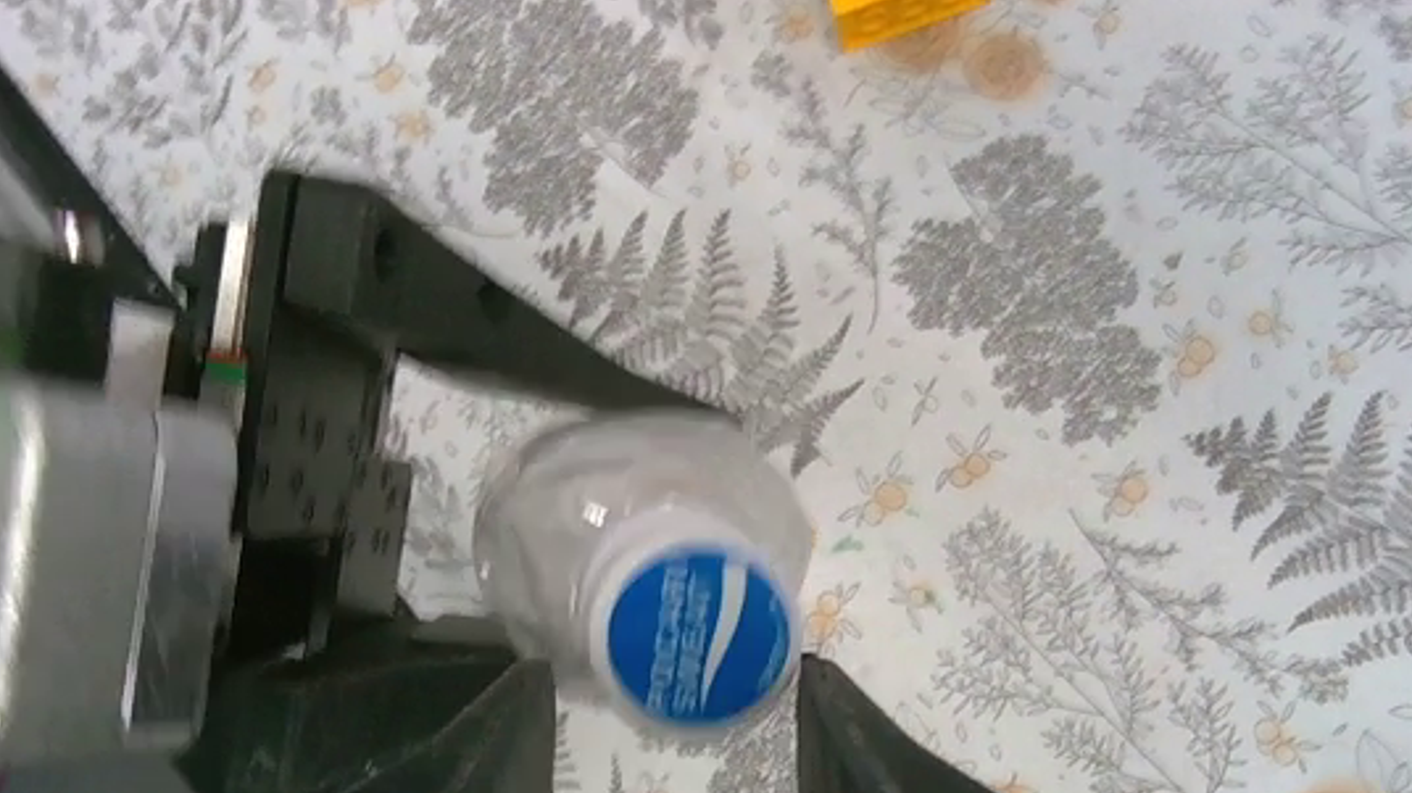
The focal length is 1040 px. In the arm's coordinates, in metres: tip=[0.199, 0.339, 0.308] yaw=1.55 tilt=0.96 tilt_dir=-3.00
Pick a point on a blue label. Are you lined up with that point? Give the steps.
Blue label: pixel (699, 628)
Going straight down, the gripper lands at: (676, 682)
Gap right in the image ≈ 0.006 m
Gap up in the image ≈ 0.008 m
Image right, in the arm's axes = (cos(yaw), sin(yaw)) = (cos(1.55), sin(1.55)) = (0.021, 1.000)
Image up, in the arm's axes = (-sin(yaw), cos(yaw)) = (-1.000, 0.021)
Move = gap right × image right + gap up × image up = 0.006 × (0.021, 1.000) + 0.008 × (-1.000, 0.021) = (-0.008, 0.006) m
Goal = tip + move = (0.199, 0.339) + (-0.008, 0.006) = (0.191, 0.345) m
Length of the move = √((-0.008)² + 0.006²) = 0.010 m
Lined up (within 0.02 m)? 0.010 < 0.02, so yes
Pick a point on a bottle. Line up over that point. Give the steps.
Bottle: pixel (641, 538)
Going straight down, the gripper lands at: (676, 682)
Gap right in the image ≈ -0.002 m
Gap up in the image ≈ 0.020 m
Image right, in the arm's axes = (cos(yaw), sin(yaw)) = (cos(1.55), sin(1.55)) = (0.021, 1.000)
Image up, in the arm's axes = (-sin(yaw), cos(yaw)) = (-1.000, 0.021)
Move = gap right × image right + gap up × image up = -0.002 × (0.021, 1.000) + 0.020 × (-1.000, 0.021) = (-0.020, -0.002) m
Goal = tip + move = (0.199, 0.339) + (-0.020, -0.002) = (0.179, 0.337) m
Length of the move = √((-0.020)² + (-0.002)²) = 0.02010 m
Lined up to begin with (within 0.02 m)? 0.02010 ≥ 0.02, so no
